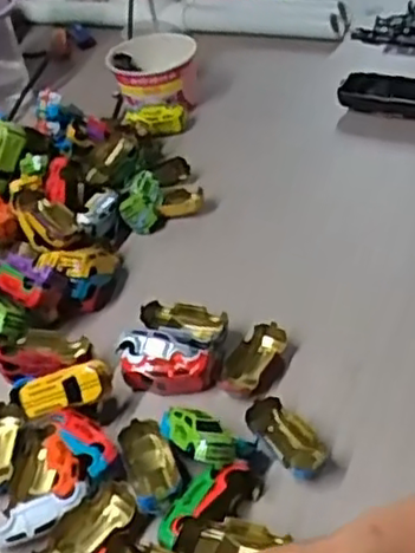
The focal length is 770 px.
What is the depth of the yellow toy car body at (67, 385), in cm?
51.4
